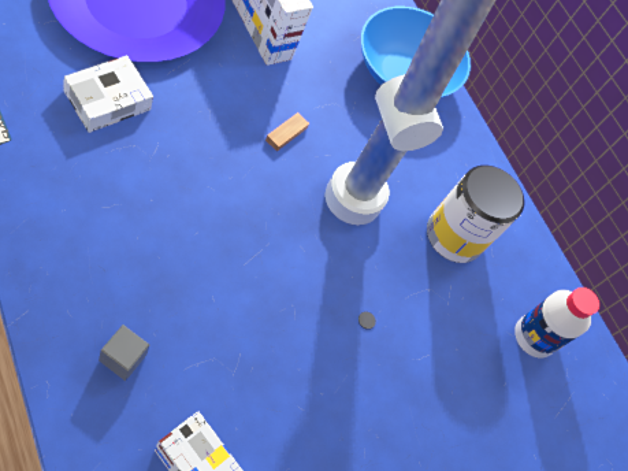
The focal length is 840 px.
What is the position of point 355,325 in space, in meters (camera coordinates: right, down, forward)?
(0.045, 0.098, 0.935)

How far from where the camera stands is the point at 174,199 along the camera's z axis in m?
0.943

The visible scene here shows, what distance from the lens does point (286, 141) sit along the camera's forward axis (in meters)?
1.012

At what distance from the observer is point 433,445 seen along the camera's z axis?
35.34 inches

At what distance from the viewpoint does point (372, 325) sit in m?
0.939

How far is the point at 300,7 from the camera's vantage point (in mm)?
991

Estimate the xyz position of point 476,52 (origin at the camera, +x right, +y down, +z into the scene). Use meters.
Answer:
(0.311, -0.350, 1.598)

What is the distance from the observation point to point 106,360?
823mm

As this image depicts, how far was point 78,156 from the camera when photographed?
3.062 feet

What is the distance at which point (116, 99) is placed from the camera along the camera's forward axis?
3.111ft

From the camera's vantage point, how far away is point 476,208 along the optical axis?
0.917 metres
